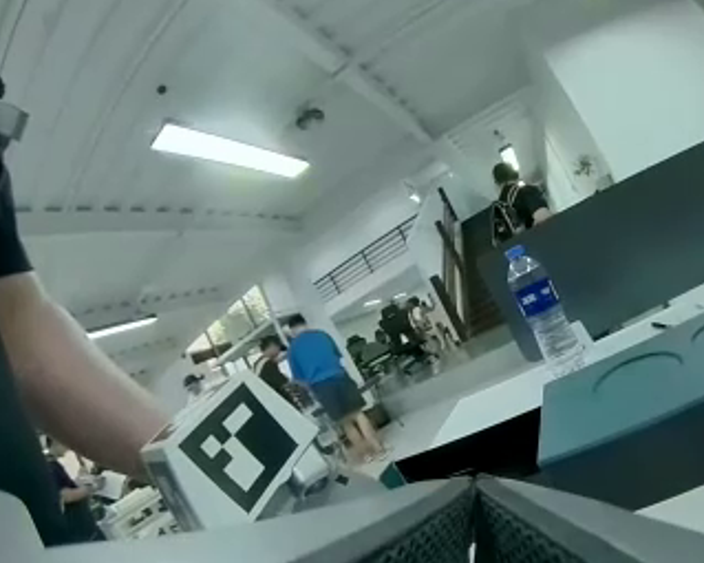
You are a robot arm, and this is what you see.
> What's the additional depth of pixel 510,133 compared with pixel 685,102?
2.0 m.
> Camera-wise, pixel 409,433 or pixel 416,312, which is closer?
Pixel 409,433.
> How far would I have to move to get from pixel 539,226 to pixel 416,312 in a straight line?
3.6 m.
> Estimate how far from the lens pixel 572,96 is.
1.9 m.
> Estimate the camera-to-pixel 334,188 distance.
4.2 m.
